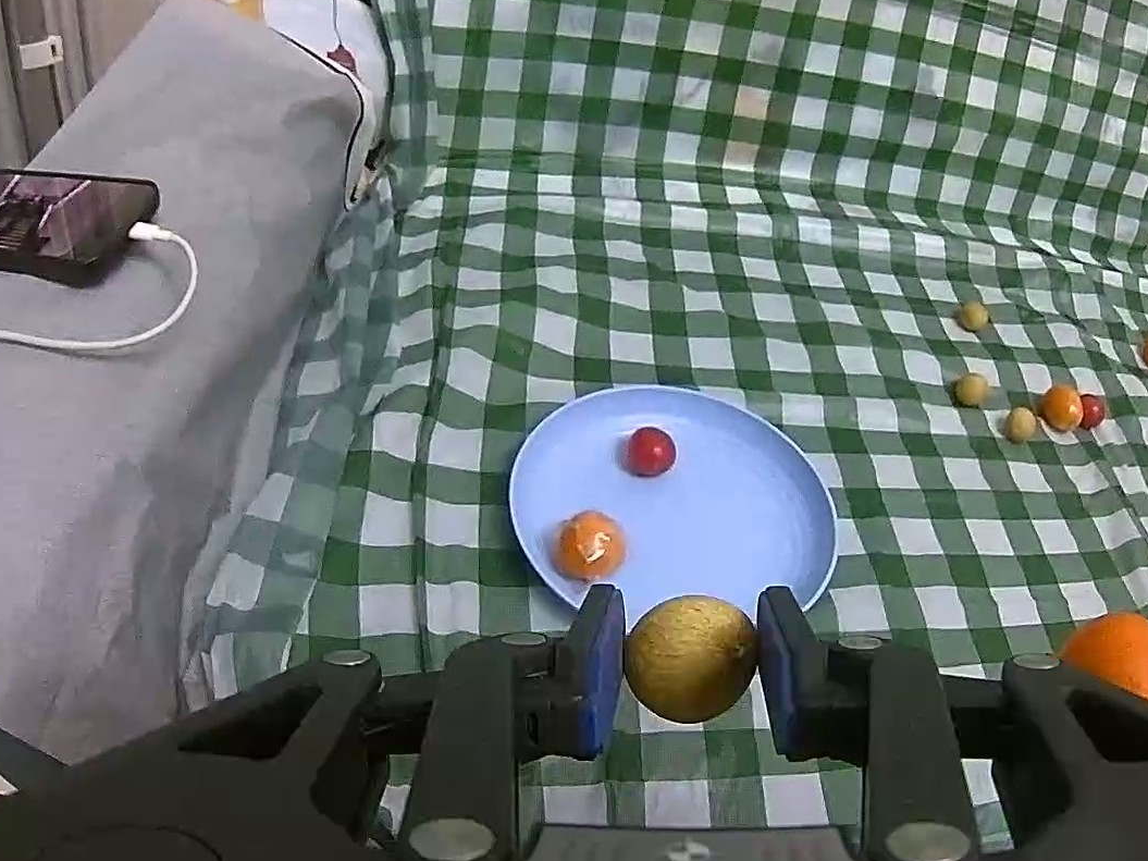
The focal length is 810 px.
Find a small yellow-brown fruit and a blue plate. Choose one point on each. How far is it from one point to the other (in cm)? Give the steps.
Small yellow-brown fruit: at (695, 647), depth ≈ 12.7 cm
Blue plate: at (744, 515), depth ≈ 50.0 cm
Gap across the image ≈ 4.2 cm
Depth gap = 50.0 - 12.7 = 37.3 cm
Total distance = sqrt(gap across the image^2 + depth gap^2) = sqrt(4.2^2 + 37.3^2) = 37.5 cm
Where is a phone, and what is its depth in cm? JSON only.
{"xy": [42, 224], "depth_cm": 29.9}
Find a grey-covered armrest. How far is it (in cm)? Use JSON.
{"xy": [31, 500], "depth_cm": 23.9}
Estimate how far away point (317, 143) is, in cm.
51.7
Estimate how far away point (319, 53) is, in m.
0.554
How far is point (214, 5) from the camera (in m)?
0.476
